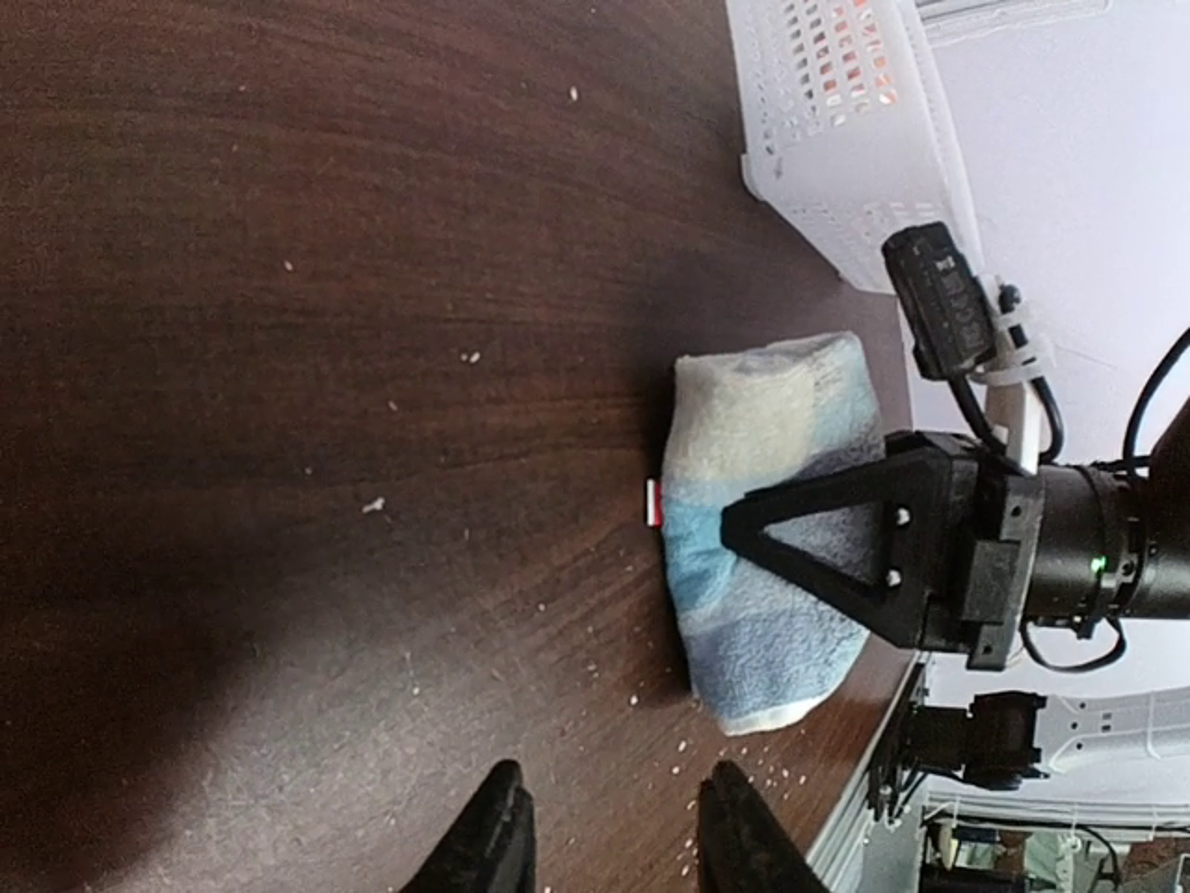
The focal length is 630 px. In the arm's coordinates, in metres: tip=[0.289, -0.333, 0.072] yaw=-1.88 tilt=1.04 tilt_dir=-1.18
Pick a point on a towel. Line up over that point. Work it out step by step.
Towel: pixel (774, 413)
Spot straight below the gripper: (397, 719)
Offset right in the image ≈ 0.110 m
Offset up in the image ≈ 0.087 m
Image right, in the arm's axes = (cos(yaw), sin(yaw)) = (cos(-1.88), sin(-1.88)) = (-0.304, -0.953)
Image up, in the arm's axes = (-sin(yaw), cos(yaw)) = (0.953, -0.304)
Move = offset right × image right + offset up × image up = 0.110 × (-0.304, -0.953) + 0.087 × (0.953, -0.304) = (0.049, -0.131) m
Goal = tip + move = (0.289, -0.333) + (0.049, -0.131) = (0.338, -0.464) m
Length of the move = √(0.049² + (-0.131)²) = 0.140 m
Lined up to begin with (within 0.02 m)? 0.140 ≥ 0.02, so no
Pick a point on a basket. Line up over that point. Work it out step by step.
Basket: pixel (852, 157)
Spot straight below the gripper: (397, 719)
Offset right in the image ≈ 0.168 m
Offset up in the image ≈ 0.221 m
Image right, in the arm's axes = (cos(yaw), sin(yaw)) = (cos(-1.88), sin(-1.88)) = (-0.304, -0.953)
Image up, in the arm's axes = (-sin(yaw), cos(yaw)) = (0.953, -0.304)
Move = offset right × image right + offset up × image up = 0.168 × (-0.304, -0.953) + 0.221 × (0.953, -0.304) = (0.160, -0.227) m
Goal = tip + move = (0.289, -0.333) + (0.160, -0.227) = (0.449, -0.560) m
Length of the move = √(0.160² + (-0.227)²) = 0.278 m
Lined up to begin with (within 0.02 m)? 0.278 ≥ 0.02, so no
